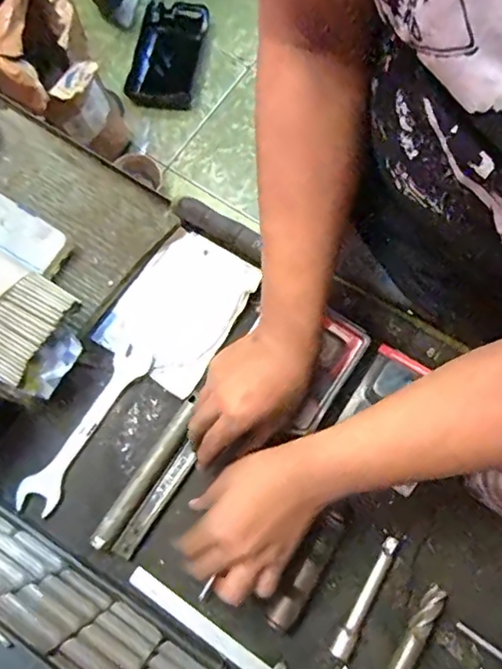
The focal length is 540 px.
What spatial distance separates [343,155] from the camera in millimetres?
406

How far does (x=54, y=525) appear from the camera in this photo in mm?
551

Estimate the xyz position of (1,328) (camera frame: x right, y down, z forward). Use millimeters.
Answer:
(-235, -5, 528)

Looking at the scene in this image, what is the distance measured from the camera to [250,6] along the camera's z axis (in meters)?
1.58

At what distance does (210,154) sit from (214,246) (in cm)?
96.4

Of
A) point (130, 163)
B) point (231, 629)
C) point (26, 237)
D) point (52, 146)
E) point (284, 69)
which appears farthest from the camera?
point (130, 163)

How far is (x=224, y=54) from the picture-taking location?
156.5cm

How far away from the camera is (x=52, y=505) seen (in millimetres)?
555

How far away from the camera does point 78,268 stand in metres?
0.64

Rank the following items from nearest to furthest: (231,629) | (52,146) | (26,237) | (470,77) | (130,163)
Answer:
(470,77)
(231,629)
(26,237)
(52,146)
(130,163)

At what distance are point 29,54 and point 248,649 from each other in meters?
1.15

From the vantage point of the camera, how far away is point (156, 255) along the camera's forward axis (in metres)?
0.62

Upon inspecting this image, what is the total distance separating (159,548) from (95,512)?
0.245ft

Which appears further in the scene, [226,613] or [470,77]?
[226,613]

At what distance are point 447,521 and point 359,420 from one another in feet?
0.67

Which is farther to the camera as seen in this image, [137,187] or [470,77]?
[137,187]

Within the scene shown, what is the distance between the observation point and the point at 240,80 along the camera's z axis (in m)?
1.54

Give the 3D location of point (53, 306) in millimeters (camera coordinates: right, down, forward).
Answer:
(-192, -27, 539)

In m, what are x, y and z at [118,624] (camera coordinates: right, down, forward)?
(-0.113, 0.249, 0.463)

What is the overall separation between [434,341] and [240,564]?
0.29 metres

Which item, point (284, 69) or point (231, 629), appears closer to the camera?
point (284, 69)

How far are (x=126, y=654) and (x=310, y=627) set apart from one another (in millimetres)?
177

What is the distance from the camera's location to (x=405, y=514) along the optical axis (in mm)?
529
